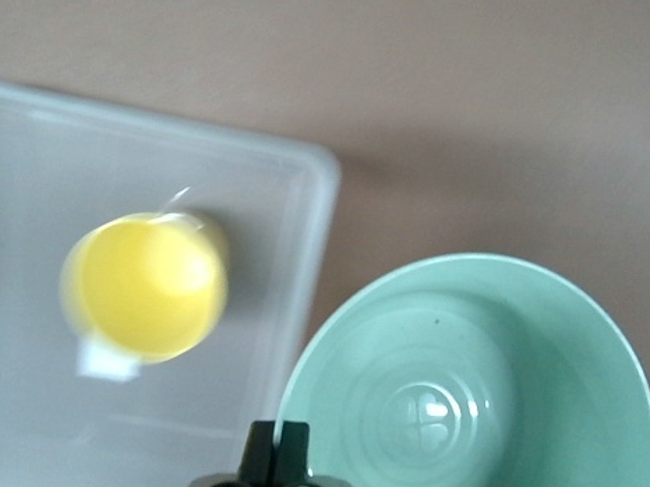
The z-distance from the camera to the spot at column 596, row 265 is 364 millimetres.
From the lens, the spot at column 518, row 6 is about 332 millimetres away.
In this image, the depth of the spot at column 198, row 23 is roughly 328 millimetres.
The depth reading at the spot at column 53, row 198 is 345 millimetres.
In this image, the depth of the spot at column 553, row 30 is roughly 335 millimetres.
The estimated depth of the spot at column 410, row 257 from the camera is 360 millimetres.
